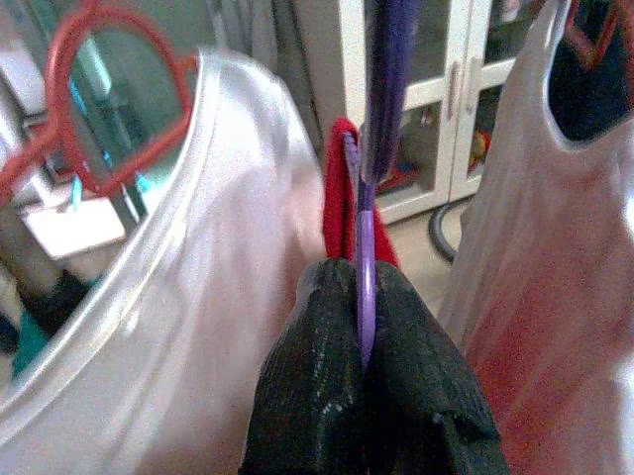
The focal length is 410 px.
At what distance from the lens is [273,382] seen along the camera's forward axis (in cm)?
6.3

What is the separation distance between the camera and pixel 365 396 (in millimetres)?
64

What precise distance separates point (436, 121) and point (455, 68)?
0.138 metres

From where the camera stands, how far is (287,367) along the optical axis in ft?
0.206

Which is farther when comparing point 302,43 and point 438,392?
point 302,43

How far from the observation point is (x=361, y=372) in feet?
0.207

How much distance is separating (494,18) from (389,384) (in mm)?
1190

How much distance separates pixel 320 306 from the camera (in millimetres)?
72

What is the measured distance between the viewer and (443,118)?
1067 mm

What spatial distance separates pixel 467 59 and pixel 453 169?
12.06 inches

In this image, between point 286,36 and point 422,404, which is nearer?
point 422,404

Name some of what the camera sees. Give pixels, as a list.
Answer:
- purple hanger (369, 213)

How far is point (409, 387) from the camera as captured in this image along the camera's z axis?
5.9cm

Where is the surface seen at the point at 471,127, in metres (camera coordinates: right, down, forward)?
(0.415, -0.298, 1.108)

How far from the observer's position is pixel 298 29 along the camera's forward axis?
1.079 m

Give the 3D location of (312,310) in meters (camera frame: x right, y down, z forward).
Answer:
(-0.001, 0.013, 0.071)

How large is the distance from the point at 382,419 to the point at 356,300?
2.2 cm
